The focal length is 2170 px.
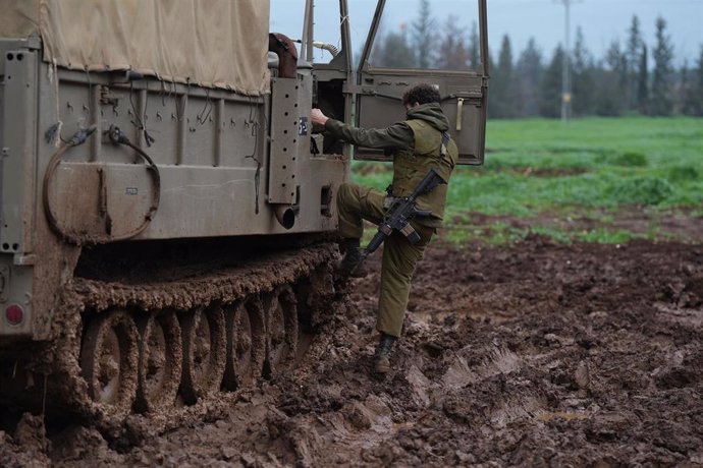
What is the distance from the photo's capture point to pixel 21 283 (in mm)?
10373

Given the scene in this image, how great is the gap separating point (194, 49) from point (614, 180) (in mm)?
35860

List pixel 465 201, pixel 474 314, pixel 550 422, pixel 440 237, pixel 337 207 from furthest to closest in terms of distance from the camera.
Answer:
pixel 465 201 > pixel 440 237 > pixel 474 314 > pixel 337 207 > pixel 550 422

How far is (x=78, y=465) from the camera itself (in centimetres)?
1081

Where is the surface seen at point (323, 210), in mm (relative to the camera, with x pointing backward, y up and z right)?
(-15977, 177, -207)

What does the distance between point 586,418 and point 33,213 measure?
14.1 feet

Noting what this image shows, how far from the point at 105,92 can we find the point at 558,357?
22.9 ft

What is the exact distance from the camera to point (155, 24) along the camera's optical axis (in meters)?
11.9

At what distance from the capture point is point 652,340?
1895 centimetres

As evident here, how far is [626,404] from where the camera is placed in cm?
1396

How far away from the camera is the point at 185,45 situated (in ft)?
40.7

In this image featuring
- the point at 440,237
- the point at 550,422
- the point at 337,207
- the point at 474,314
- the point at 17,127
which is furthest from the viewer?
the point at 440,237

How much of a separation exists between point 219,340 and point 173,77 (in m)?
2.40

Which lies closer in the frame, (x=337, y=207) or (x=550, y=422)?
(x=550, y=422)

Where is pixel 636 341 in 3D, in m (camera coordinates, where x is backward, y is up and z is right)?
(-18.77, -0.93, 2.47)

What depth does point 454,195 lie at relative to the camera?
4360 cm

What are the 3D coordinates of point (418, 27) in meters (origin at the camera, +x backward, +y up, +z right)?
(-46.60, 4.44, 1.44)

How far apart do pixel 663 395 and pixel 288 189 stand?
284 centimetres

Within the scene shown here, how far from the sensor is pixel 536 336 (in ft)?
61.6

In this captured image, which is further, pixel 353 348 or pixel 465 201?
pixel 465 201

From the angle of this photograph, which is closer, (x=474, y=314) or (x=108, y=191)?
(x=108, y=191)

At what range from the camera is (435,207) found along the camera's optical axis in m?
15.5

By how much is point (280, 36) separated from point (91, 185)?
402 cm
